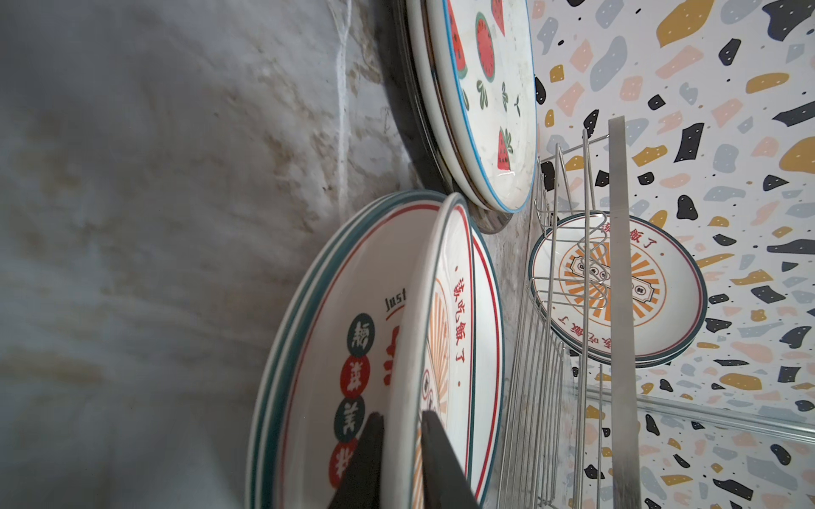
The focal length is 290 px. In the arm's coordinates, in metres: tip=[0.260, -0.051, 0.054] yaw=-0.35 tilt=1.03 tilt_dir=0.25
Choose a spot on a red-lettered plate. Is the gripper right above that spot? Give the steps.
Red-lettered plate: pixel (352, 366)
Spot straight below the gripper: (329, 406)
Offset right in the picture ≈ 0.013 m
Offset up in the picture ≈ 0.012 m
Picture right, in the arm's axes = (cos(yaw), sin(yaw)) = (cos(-0.35), sin(-0.35)) = (0.939, -0.343)
Picture up, in the arm's axes = (-sin(yaw), cos(yaw)) = (0.343, 0.939)
Move = offset right * picture right + offset up * picture up = 0.013 * (0.939, -0.343) + 0.012 * (0.343, 0.939) = (0.016, 0.007) m
New position = tip + move = (0.260, -0.051) + (0.016, 0.007) = (0.276, -0.044) m
Distance to move = sqrt(0.016^2 + 0.007^2) = 0.017 m
Lined up (within 0.02 m)? 0.017 < 0.02, so yes
